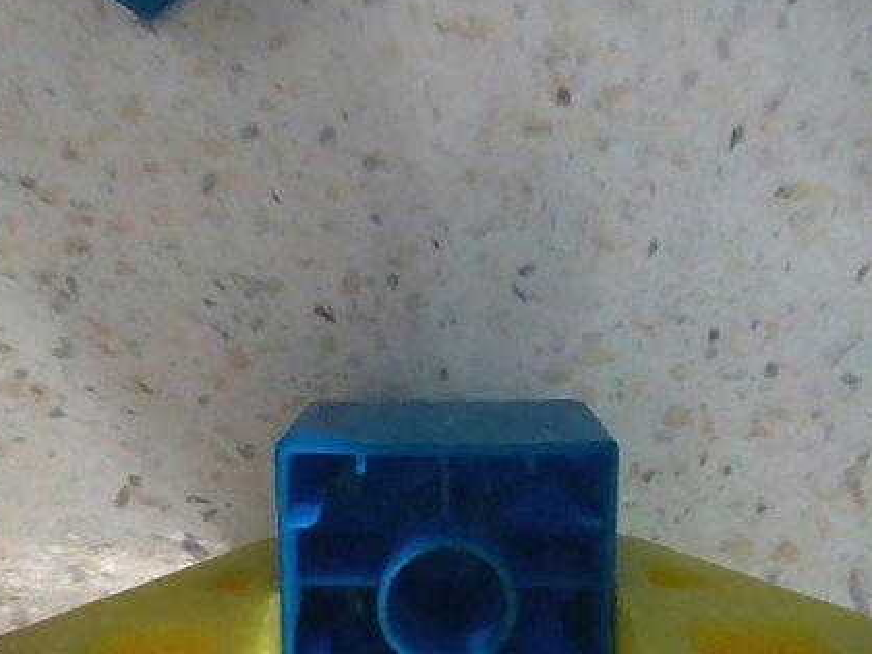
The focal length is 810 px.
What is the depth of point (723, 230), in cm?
10.1
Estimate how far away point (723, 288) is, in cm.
10.2
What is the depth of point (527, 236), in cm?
10.3
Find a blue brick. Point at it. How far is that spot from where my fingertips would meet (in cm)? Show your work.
Where the fingertips would meet: at (448, 582), depth ≈ 9.3 cm
Blue brick: at (448, 530), depth ≈ 7.9 cm
Forward = object depth − fingertip depth = 7.9 − 9.3 = -1.4 cm
Right of the fingertips ≈ 0.0 cm
Down from the fingertips ≈ -1.0 cm
Straight-line distance = √(forward² + right² + down²) = √((-1.4)² + 0.0² + (-1.0)²) = 1.7 cm
